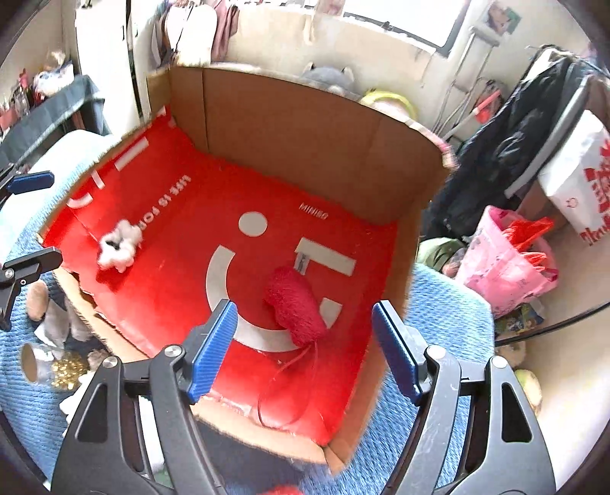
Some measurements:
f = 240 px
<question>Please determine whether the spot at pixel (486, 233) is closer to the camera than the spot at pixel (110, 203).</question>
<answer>no</answer>
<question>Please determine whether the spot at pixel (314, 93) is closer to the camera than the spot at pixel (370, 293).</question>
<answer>yes</answer>
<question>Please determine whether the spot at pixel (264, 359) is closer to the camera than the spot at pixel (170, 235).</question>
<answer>yes</answer>
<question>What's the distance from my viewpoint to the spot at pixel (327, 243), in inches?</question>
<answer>10.5</answer>
